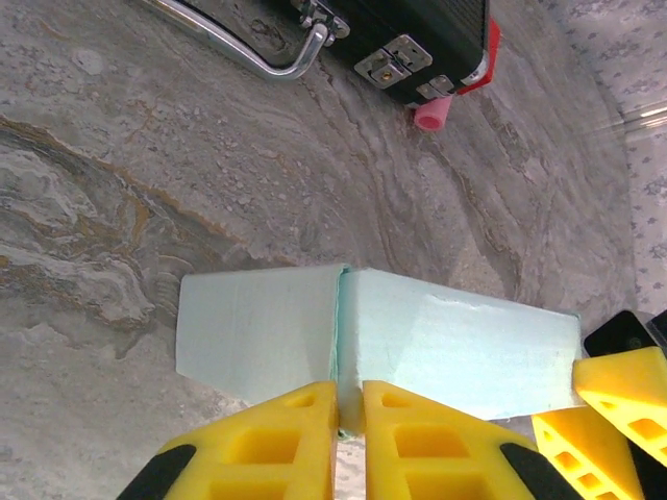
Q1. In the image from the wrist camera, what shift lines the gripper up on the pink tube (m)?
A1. 0.061 meters to the right / 0.035 meters up

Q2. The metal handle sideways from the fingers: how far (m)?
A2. 0.052 meters to the left

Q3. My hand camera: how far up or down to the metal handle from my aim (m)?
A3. 0.073 meters up

